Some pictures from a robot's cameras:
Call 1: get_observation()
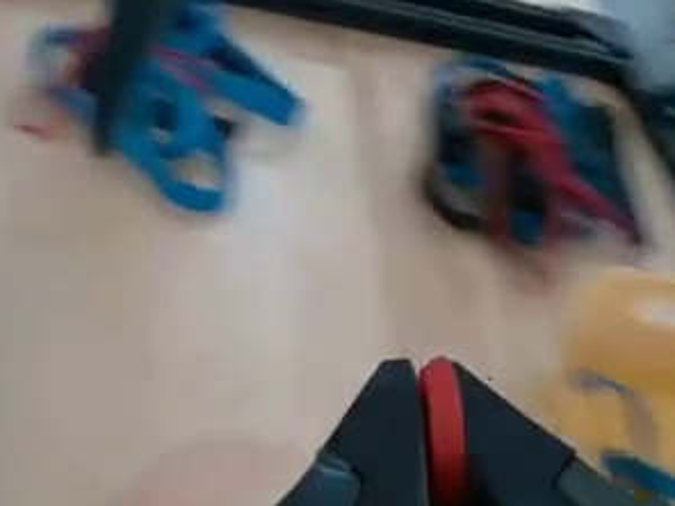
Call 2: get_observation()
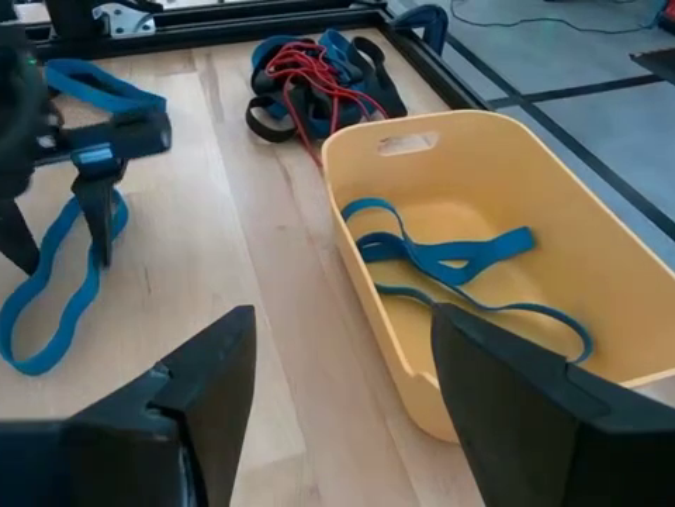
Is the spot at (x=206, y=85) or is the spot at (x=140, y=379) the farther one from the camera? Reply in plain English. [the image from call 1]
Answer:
Of the spot at (x=206, y=85) and the spot at (x=140, y=379), the one farther from the camera is the spot at (x=206, y=85).
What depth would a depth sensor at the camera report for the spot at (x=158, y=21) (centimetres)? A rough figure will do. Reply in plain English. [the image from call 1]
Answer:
In camera coordinates, the spot at (x=158, y=21) has a depth of 17 cm.
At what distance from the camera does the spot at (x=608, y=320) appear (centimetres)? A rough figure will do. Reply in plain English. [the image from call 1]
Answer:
The distance between the lens and the spot at (x=608, y=320) is 33 cm.
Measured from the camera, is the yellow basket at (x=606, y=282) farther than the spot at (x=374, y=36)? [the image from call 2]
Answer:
No
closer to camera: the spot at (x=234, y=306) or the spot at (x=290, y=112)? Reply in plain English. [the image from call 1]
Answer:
Weighing the spot at (x=234, y=306) against the spot at (x=290, y=112) for camera distance, the nearer is the spot at (x=234, y=306).
